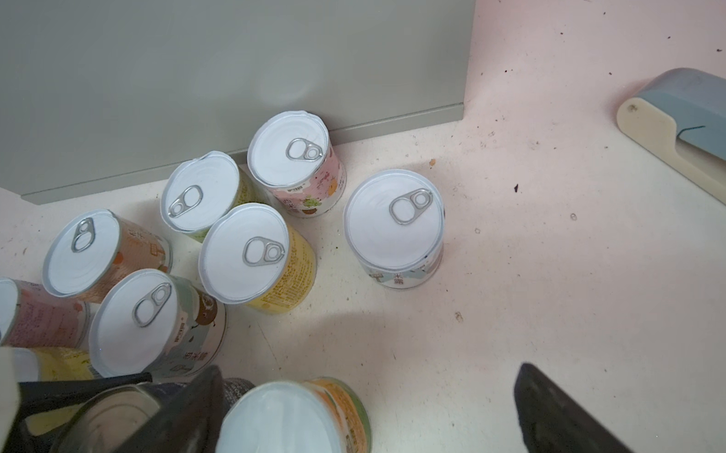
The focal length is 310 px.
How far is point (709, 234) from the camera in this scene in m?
0.232

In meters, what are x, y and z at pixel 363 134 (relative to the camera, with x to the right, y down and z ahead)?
(0.000, -0.091, 0.318)

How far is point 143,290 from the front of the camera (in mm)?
246

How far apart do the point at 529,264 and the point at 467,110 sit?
0.514ft

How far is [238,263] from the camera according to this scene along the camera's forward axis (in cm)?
23.7

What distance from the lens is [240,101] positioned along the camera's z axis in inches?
10.60

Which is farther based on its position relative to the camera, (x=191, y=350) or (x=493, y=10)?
(x=493, y=10)

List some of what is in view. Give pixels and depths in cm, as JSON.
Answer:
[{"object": "orange can", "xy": [284, 432], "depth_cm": 16.7}]

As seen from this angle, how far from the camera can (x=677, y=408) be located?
0.204 meters

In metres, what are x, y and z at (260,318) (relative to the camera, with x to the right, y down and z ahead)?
(-0.092, 0.076, 0.282)

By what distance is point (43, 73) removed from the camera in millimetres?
230

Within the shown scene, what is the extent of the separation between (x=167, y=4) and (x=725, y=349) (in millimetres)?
424

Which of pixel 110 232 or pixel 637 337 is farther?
pixel 110 232

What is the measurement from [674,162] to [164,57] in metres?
0.409

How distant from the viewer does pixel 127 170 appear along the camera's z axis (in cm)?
34.7

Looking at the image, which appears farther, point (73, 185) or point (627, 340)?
point (73, 185)

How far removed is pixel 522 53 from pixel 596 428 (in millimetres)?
355

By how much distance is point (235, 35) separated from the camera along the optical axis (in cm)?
21.4
